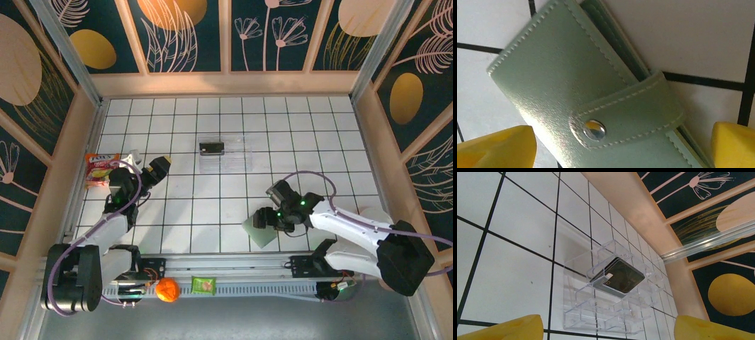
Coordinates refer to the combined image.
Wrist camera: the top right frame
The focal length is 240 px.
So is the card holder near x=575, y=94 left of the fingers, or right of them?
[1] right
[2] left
[2] left
